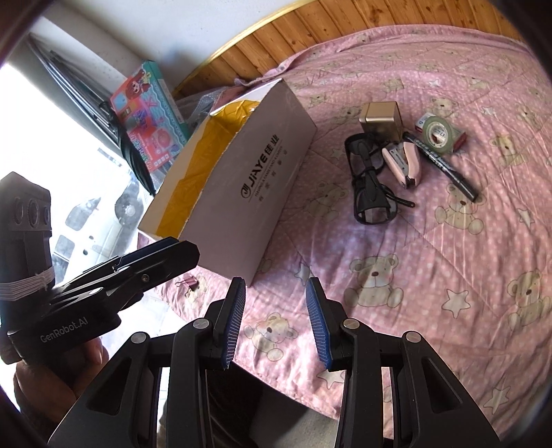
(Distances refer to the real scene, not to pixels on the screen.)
Q: how far the spot at pixel <323, 131> from the spot at pixel <440, 298>
A: about 32.4 cm
Q: How far from the spot at pixel <371, 107> is the spot at pixel <285, 133>?
A: about 13.7 cm
Q: How much distance separates the camera from the spot at pixel <371, 107>?
A: about 24.2 cm
Q: How far away does the spot at pixel <303, 177> sit from the point where this was shot?
A: about 32.6 cm
